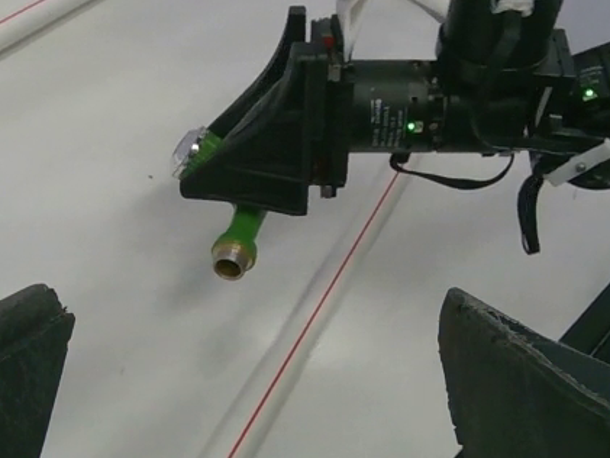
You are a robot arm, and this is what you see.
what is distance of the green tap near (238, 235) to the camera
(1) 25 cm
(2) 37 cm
2
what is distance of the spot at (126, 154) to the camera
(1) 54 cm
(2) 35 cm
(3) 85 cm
1
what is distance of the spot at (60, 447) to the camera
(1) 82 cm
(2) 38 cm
2
